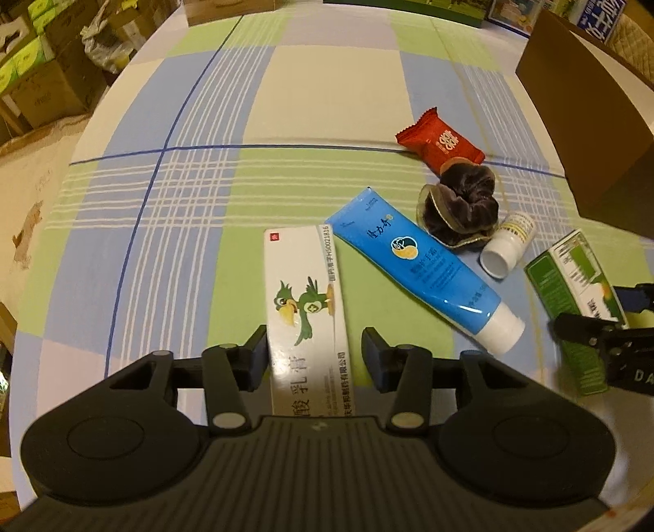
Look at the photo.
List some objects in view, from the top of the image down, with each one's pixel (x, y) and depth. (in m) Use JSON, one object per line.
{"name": "red candy wrapper", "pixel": [436, 143], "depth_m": 0.207}
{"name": "brown velvet scrunchie", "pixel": [462, 209], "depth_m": 0.169}
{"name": "white pill bottle", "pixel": [507, 246], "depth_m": 0.169}
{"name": "blue tube", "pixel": [425, 268], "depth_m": 0.178}
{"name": "green and white box", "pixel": [311, 373], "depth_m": 0.136}

